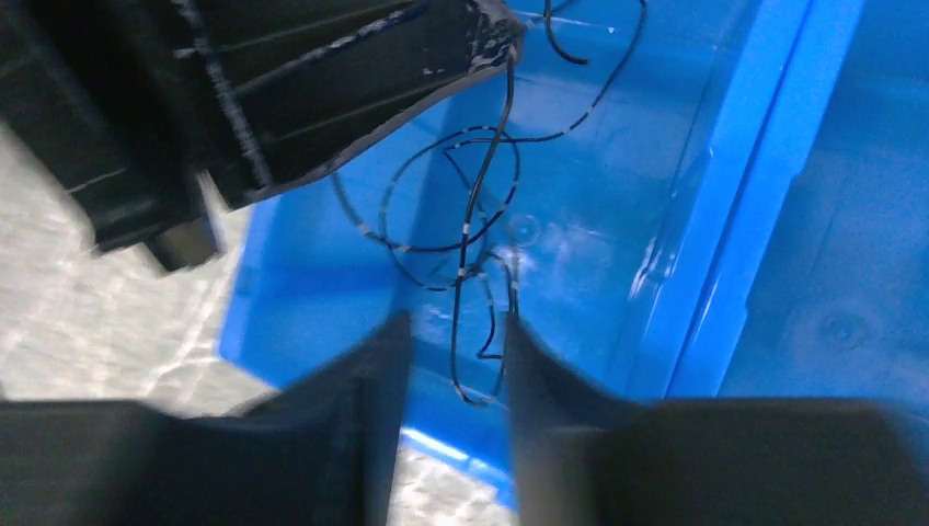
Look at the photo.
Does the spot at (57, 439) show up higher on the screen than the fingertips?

No.

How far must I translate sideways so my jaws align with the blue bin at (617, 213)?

Best guess: 0.078 m to the right.

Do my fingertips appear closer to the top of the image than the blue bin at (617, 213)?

No.

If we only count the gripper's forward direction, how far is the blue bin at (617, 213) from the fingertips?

Something like 0.090 m.

